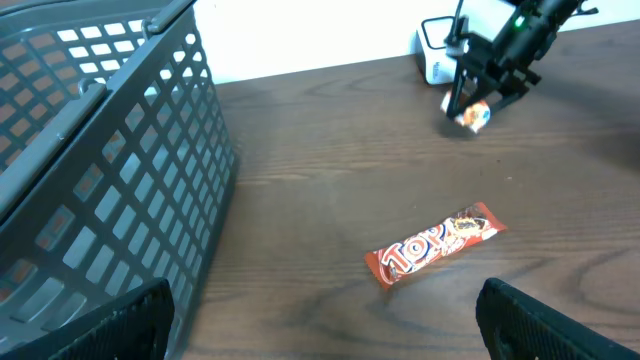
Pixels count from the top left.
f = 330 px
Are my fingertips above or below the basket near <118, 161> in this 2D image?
The fingertips appear below the basket near <118, 161> in the 2D image.
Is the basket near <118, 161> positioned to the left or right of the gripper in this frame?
Left, I think.
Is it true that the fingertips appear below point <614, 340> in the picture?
No.
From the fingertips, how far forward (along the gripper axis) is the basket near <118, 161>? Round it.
Still 15 centimetres.
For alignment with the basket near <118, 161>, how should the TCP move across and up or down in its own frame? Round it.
It's 15 centimetres to the left and 2 centimetres down.
